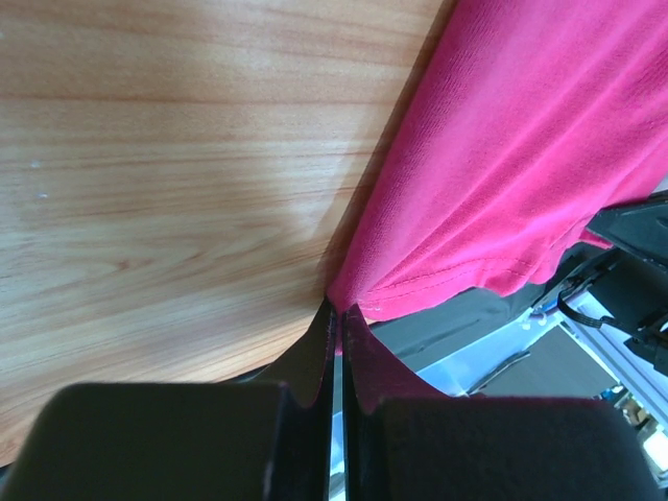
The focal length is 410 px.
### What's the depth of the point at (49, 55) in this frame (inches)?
I'd estimate 1.9 inches.

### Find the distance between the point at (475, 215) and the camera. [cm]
Roughly 15.0 centimeters from the viewpoint.

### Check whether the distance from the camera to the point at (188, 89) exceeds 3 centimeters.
yes

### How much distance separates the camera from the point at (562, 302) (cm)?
37.7 centimeters, roughly.

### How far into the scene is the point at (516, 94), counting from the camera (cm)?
About 10.8 centimeters.

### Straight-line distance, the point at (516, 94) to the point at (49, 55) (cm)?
The distance is about 10.3 centimeters.

